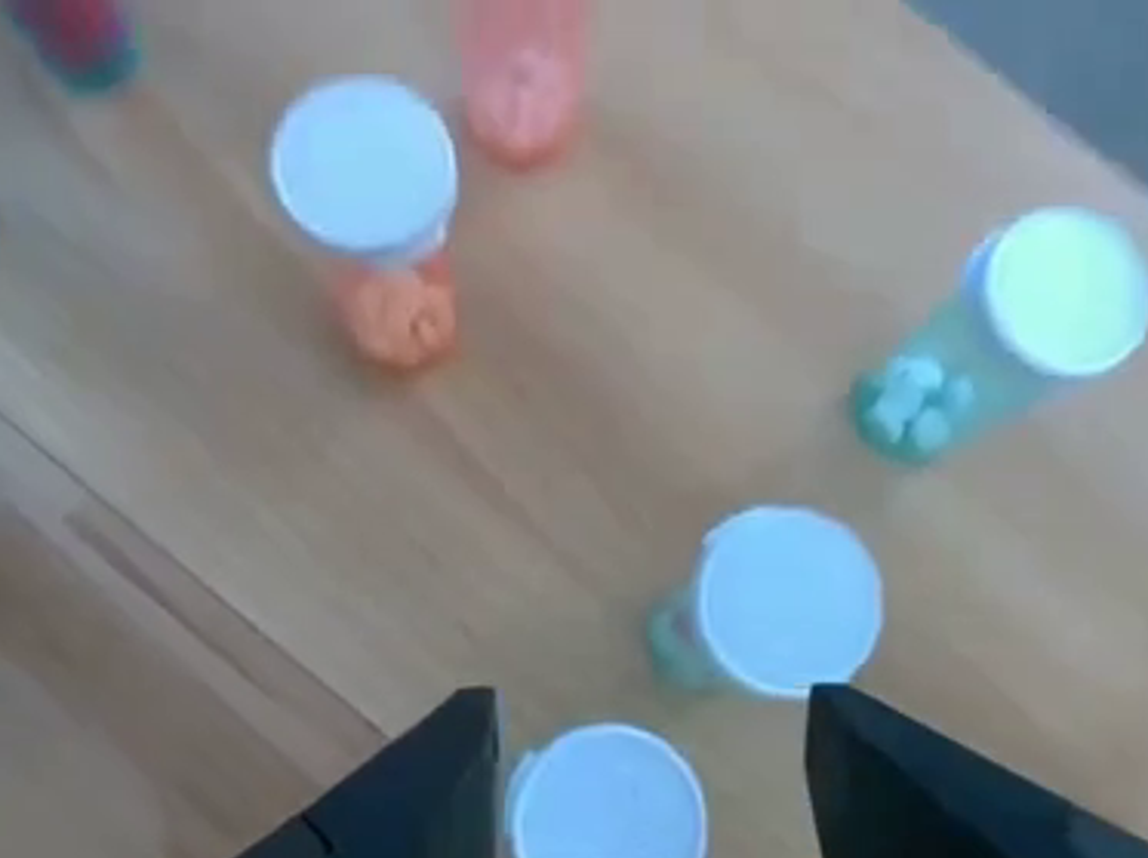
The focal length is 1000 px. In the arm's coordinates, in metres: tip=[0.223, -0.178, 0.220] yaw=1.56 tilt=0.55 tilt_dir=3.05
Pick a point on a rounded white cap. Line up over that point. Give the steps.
Rounded white cap: pixel (789, 579)
Going straight down, the gripper lands at: (606, 732)
Offset right in the picture ≈ 0.021 m
Offset up in the picture ≈ 0.020 m
Picture right, in the arm's axes = (cos(yaw), sin(yaw)) = (cos(1.56), sin(1.56)) = (0.011, 1.000)
Picture up, in the arm's axes = (-sin(yaw), cos(yaw)) = (-1.000, 0.011)
Move = offset right × picture right + offset up × picture up = 0.021 × (0.011, 1.000) + 0.020 × (-1.000, 0.011) = (-0.020, 0.021) m
New position = tip + move = (0.223, -0.178) + (-0.020, 0.021) = (0.203, -0.157) m
Distance to move = √((-0.020)² + 0.021²) = 0.029 m
Lined up already (within 0.02 m)? 0.029 ≥ 0.02, so no
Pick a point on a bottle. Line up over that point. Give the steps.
Bottle: pixel (1041, 321)
Going straight down, the gripper lands at: (606, 732)
Offset right in the picture ≈ 0.060 m
Offset up in the picture ≈ 0.059 m
Picture right, in the arm's axes = (cos(yaw), sin(yaw)) = (cos(1.56), sin(1.56)) = (0.011, 1.000)
Picture up, in the arm's axes = (-sin(yaw), cos(yaw)) = (-1.000, 0.011)
Move = offset right × picture right + offset up × picture up = 0.060 × (0.011, 1.000) + 0.059 × (-1.000, 0.011) = (-0.058, 0.061) m
New position = tip + move = (0.223, -0.178) + (-0.058, 0.061) = (0.165, -0.117) m
Distance to move = √((-0.058)² + 0.061²) = 0.084 m
Lined up already (within 0.02 m)? 0.084 ≥ 0.02, so no
